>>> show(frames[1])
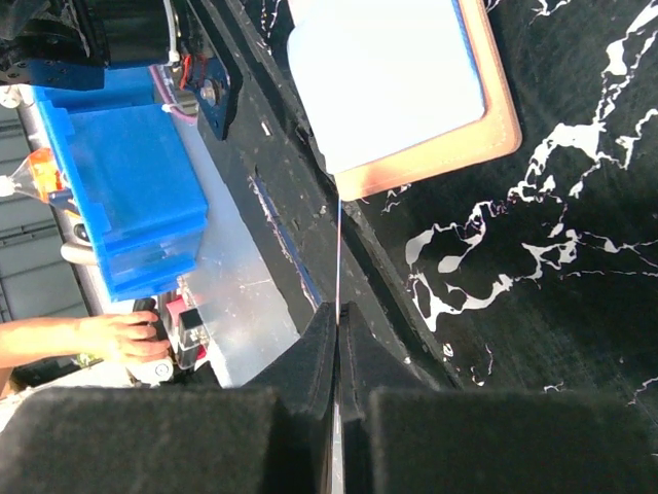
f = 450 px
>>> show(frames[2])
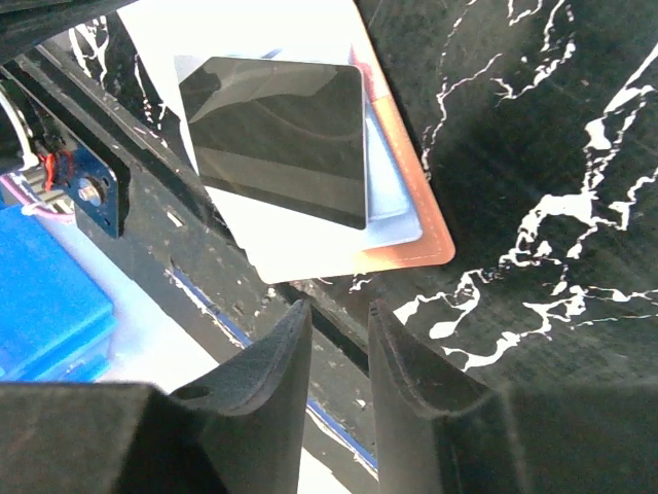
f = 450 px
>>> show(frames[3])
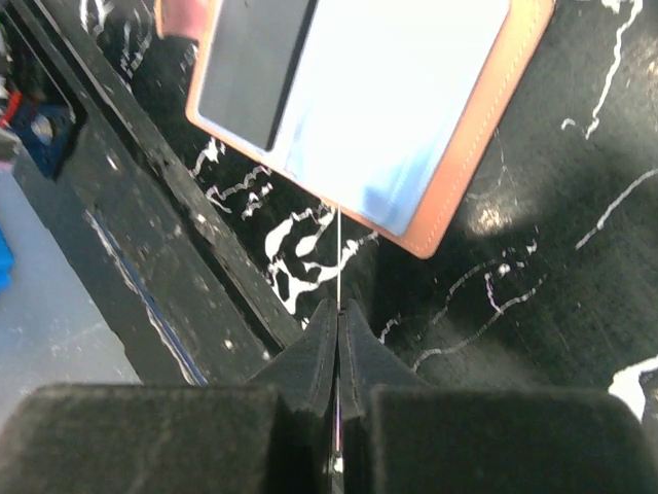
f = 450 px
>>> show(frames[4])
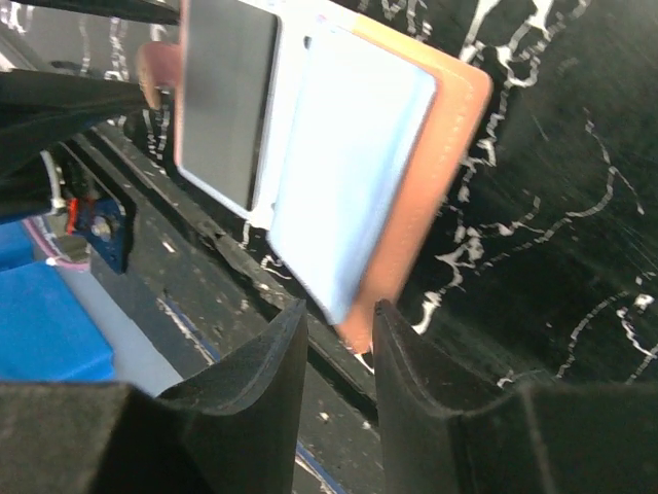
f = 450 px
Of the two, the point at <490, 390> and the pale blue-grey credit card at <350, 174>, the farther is the pale blue-grey credit card at <350, 174>.
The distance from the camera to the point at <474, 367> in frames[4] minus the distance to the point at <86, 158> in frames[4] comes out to -0.158 m.
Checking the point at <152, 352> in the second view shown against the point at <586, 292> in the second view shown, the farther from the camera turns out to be the point at <152, 352> in the second view shown.
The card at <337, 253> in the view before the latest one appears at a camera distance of 0.217 m.
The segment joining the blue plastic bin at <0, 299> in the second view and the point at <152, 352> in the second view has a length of 0.126 m.
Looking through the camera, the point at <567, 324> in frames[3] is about 0.165 m away.
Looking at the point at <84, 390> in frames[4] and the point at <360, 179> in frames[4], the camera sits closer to the point at <84, 390> in frames[4].
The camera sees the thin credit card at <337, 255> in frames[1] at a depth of 0.262 m.
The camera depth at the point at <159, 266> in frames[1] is 0.544 m.
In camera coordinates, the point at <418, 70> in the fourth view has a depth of 0.121 m.
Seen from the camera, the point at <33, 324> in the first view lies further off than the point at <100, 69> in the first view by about 0.536 m.
